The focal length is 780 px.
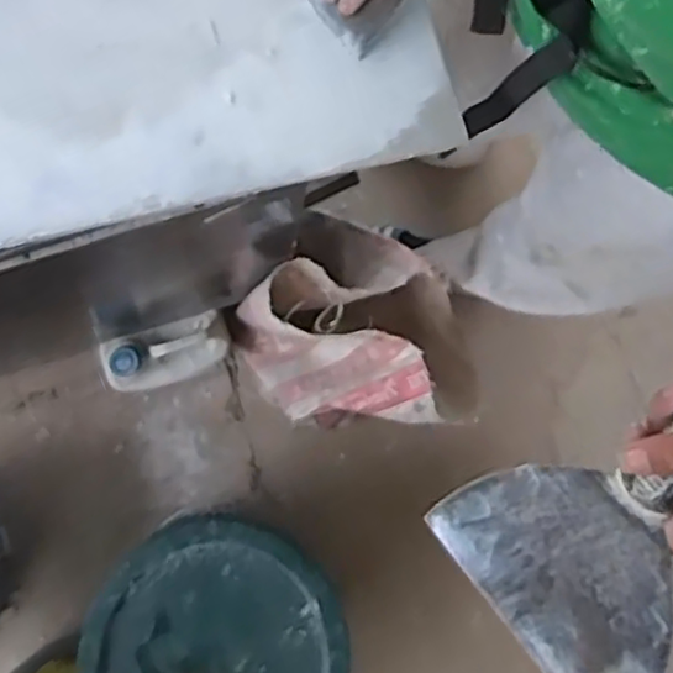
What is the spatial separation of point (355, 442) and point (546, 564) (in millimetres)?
833

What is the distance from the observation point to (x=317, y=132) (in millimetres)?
537

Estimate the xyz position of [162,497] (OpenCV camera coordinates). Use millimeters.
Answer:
(-282, 241, 1309)

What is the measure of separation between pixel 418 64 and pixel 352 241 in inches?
22.19

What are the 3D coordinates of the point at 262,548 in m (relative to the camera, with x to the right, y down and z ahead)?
(-0.091, 0.238, 0.986)

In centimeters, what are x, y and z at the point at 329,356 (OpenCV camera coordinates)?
(-1.2, 1.6, 106.2)

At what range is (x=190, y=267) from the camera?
1.018 meters

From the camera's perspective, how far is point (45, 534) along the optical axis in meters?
1.285

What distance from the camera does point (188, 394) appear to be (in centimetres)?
127.4

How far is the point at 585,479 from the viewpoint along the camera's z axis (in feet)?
1.568

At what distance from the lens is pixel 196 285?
3.349 feet

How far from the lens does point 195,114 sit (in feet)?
1.725

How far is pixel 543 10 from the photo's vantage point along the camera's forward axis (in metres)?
0.447

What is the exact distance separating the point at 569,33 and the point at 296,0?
0.201 m

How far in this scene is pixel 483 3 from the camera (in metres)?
0.537
